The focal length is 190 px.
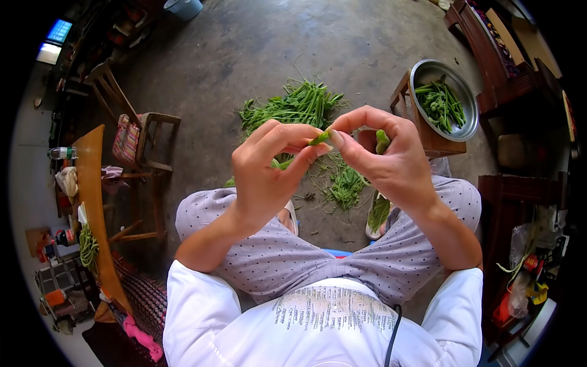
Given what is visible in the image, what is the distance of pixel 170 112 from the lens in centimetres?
93.4

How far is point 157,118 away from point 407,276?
1.16 metres

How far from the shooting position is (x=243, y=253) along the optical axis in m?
0.37

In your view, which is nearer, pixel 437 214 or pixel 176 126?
pixel 437 214

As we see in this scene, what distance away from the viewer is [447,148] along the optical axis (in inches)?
17.00

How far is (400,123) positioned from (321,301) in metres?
0.28

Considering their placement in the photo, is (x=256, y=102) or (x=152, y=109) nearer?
(x=256, y=102)

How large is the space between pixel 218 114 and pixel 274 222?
2.296ft

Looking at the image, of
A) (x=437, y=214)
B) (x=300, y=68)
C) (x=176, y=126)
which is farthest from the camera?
(x=176, y=126)

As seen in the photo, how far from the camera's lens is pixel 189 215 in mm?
320

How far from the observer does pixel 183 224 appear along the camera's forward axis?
31.8 cm

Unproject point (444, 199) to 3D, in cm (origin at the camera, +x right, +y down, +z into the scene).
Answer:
(28.4, 3.0, 27.5)

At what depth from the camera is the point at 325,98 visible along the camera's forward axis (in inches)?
28.52

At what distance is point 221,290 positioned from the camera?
24.7 centimetres

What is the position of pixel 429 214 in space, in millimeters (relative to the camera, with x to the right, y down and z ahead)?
(128, 29, 146)

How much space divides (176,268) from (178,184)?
0.87 meters

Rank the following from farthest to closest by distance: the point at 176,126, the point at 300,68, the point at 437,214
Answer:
the point at 176,126 → the point at 300,68 → the point at 437,214

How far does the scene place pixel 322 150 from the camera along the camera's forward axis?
0.19 m

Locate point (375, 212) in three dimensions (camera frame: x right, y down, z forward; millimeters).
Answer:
(93, 33, 204)

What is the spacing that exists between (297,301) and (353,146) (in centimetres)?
24.3

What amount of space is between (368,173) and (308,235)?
2.302 feet

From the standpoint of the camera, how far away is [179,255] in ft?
0.87

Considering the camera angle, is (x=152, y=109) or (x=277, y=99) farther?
(x=152, y=109)
